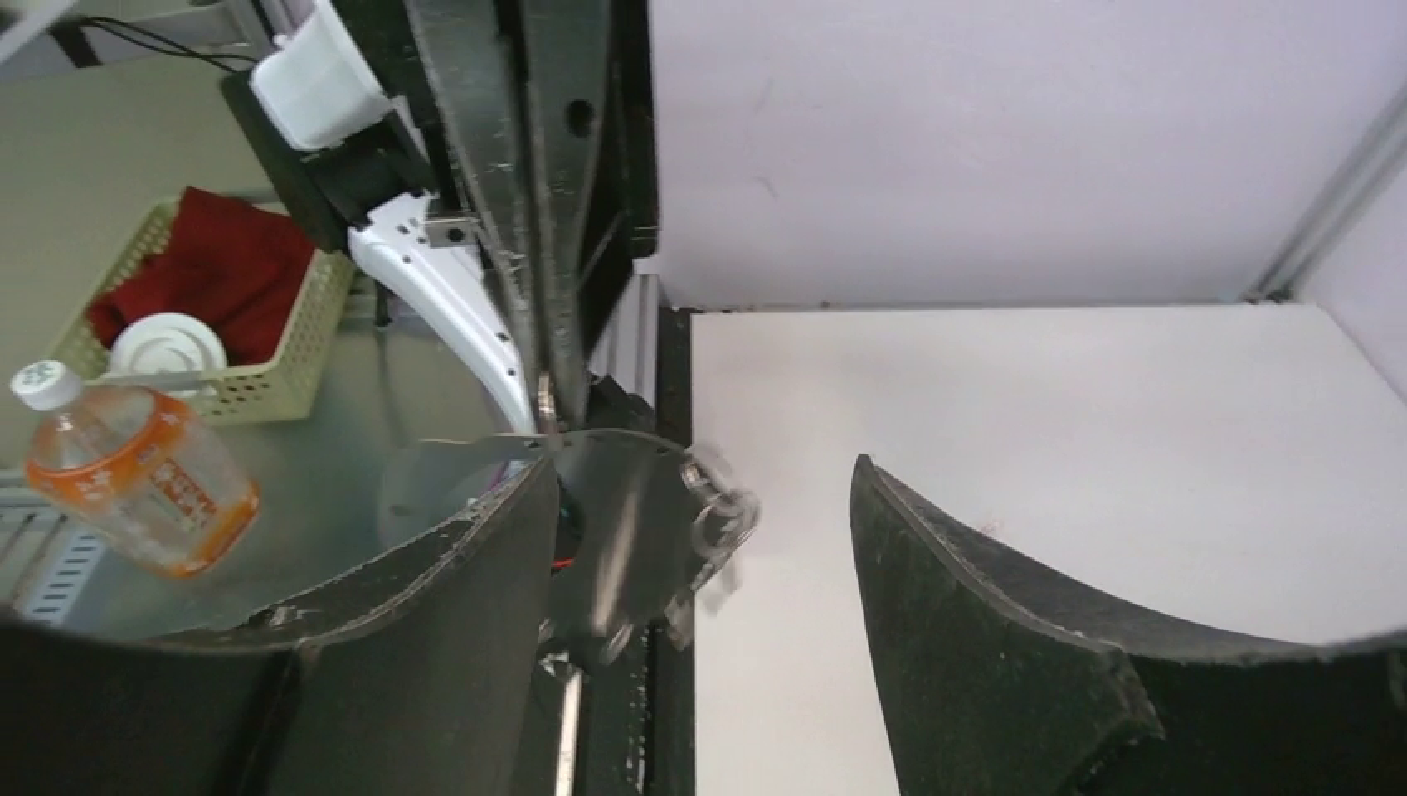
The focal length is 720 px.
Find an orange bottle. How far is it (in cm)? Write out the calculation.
Pixel: (130, 463)
Edges: (13, 377), (235, 538)
Size in pixels = √((235 − 13)² + (538 − 377)²) = 274 px
Real size ≈ 19.0 cm
Depth = focal length × real size ÷ size in pixels = 720 × 19.0 ÷ 274 = 49.9 cm
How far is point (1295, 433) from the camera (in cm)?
67.7
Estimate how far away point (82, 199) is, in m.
0.883
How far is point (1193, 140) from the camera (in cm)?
70.0
